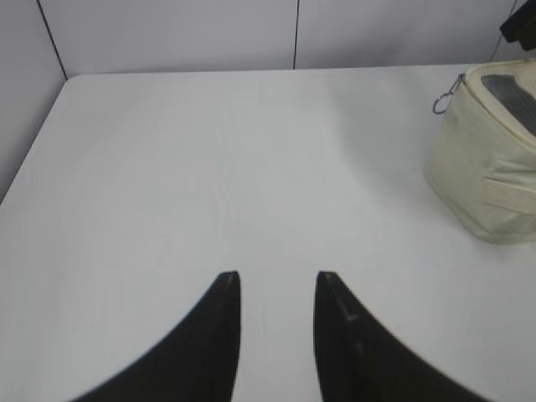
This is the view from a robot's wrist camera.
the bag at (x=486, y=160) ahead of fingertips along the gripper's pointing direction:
11 in.
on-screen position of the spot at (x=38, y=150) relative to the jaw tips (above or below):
Above.
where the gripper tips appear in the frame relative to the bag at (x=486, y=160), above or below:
Below.
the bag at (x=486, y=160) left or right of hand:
Right.
